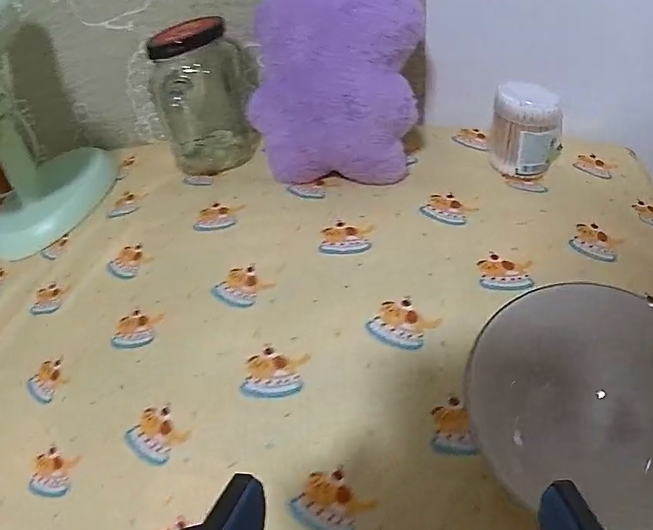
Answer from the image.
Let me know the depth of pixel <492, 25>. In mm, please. 376
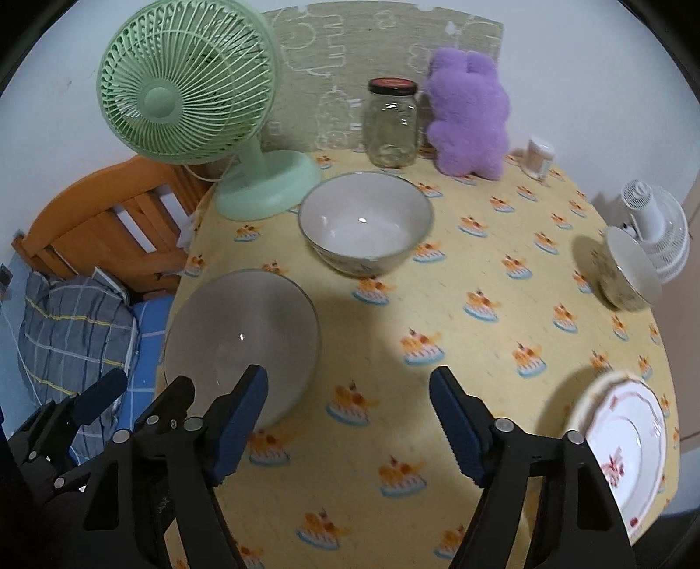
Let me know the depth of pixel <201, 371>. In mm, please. 191
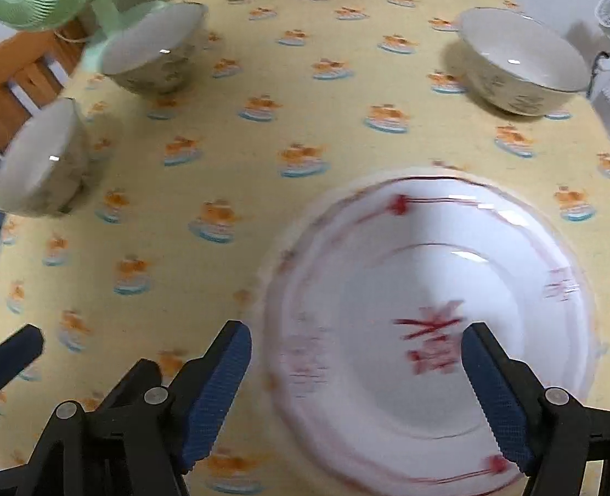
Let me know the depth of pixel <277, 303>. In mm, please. 178
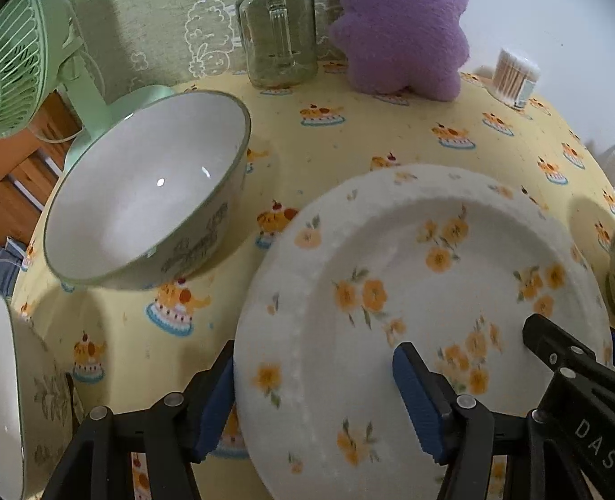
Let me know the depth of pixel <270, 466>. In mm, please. 77
